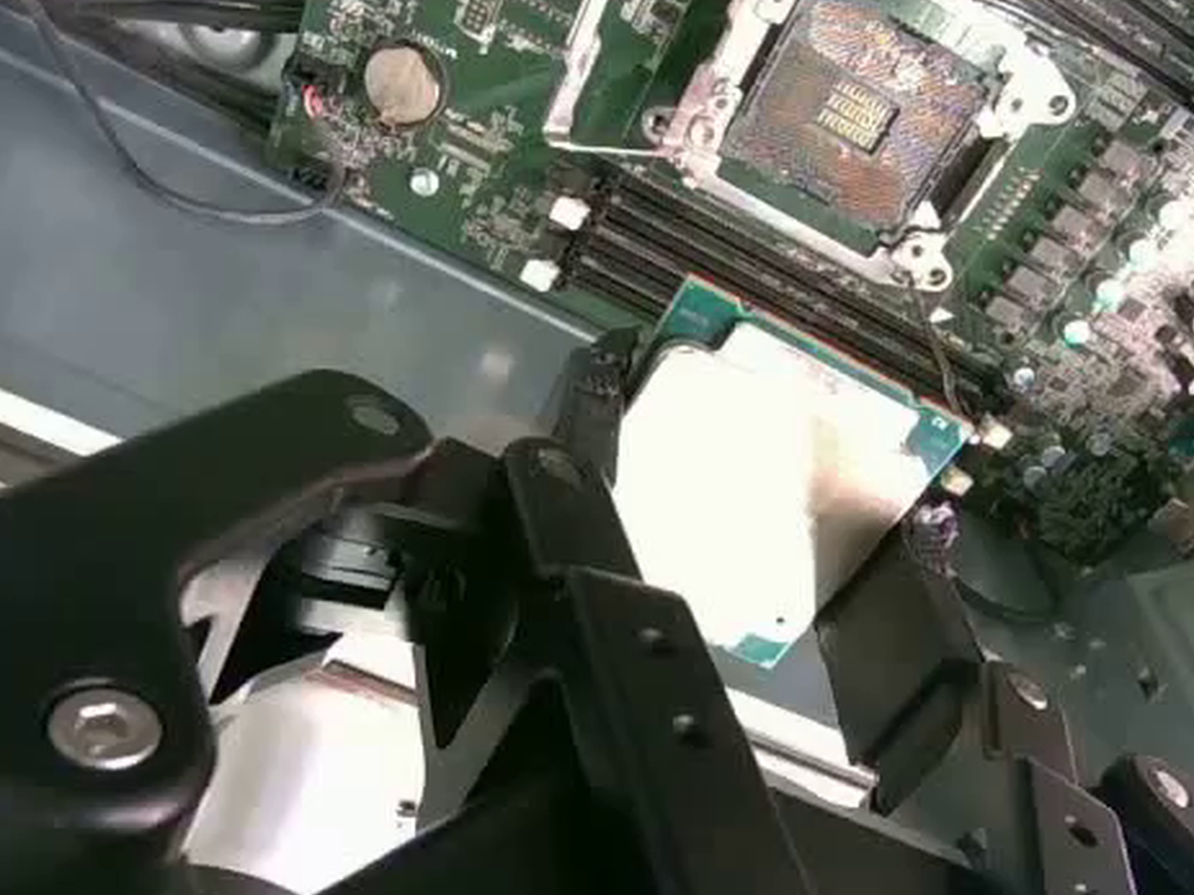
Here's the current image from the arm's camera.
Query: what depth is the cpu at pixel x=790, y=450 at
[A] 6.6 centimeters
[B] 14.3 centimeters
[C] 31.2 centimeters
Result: B
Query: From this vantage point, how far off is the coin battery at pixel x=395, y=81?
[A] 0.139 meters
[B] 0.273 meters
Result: B
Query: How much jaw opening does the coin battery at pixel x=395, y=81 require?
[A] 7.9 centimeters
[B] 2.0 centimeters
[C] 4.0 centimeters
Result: B
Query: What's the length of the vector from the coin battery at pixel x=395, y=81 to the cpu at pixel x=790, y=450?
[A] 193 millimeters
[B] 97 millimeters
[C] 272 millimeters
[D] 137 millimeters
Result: A
